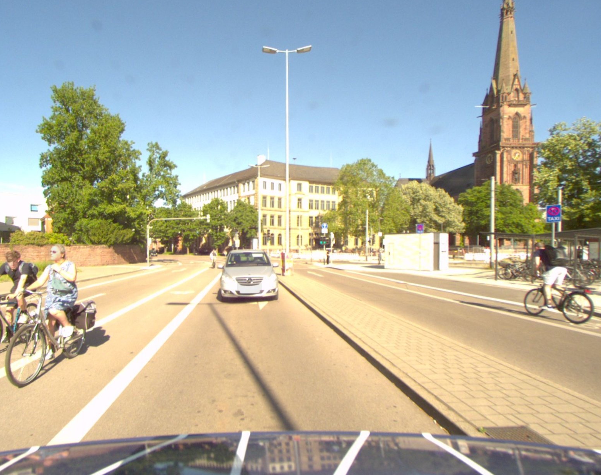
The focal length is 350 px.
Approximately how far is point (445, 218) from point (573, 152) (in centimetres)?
2324

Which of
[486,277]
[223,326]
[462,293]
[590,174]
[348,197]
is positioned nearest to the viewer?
[223,326]

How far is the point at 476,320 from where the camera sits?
29.5ft

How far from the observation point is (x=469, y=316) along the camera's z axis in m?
9.38

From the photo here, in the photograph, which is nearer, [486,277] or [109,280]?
[109,280]

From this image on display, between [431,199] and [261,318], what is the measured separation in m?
78.7

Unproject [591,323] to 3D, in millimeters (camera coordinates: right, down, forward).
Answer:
(5517, 1698, 7728)

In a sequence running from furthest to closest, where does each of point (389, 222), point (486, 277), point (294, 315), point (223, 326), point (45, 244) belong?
point (389, 222), point (45, 244), point (486, 277), point (294, 315), point (223, 326)

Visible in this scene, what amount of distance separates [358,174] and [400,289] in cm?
6151

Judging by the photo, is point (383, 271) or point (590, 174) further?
point (590, 174)

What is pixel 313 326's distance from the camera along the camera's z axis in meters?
7.57

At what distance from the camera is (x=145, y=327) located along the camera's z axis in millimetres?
7381

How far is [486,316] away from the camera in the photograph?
9.70m

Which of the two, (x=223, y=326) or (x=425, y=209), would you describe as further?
(x=425, y=209)

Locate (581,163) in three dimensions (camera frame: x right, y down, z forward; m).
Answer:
(41.36, -10.92, 61.17)

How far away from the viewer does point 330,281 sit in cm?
1856

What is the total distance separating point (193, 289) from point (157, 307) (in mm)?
4465

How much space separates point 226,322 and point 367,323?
3.17m

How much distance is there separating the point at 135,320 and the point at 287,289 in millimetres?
6333

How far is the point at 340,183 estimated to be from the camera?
77.7 metres

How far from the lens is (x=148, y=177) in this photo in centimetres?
4340

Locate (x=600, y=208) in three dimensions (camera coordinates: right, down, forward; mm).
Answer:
(38223, -3546, 52974)

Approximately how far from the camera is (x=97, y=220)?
36.2m
